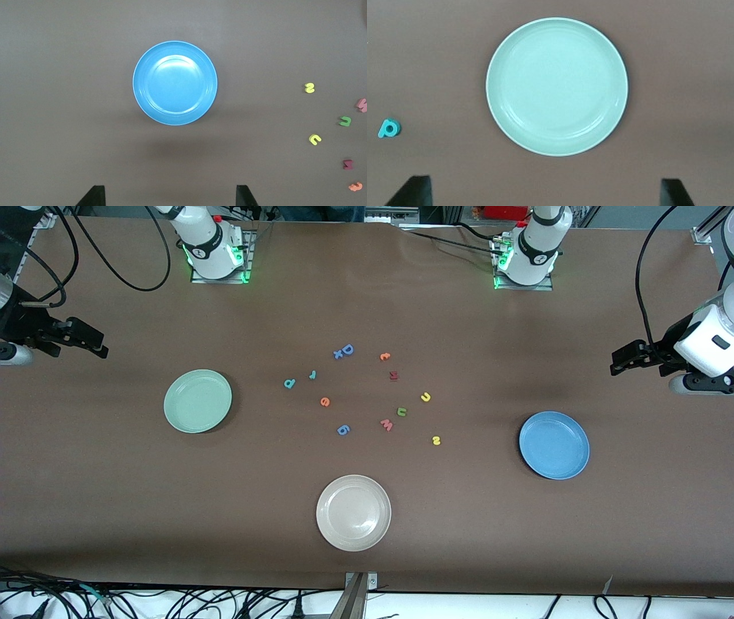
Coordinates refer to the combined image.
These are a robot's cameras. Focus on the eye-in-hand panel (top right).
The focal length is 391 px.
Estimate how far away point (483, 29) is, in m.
0.563
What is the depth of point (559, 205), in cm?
59.3
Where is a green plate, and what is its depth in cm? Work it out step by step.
Location: (558, 87)
Opposite edges: (486, 86), (627, 86)
Apparent span = 627 - 486 = 141 px
Physical span: about 19.9 cm
Distance from the camera = focal length * physical span / apparent span = 391 * 19.9 / 141 = 55.2 cm
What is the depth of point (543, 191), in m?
0.591
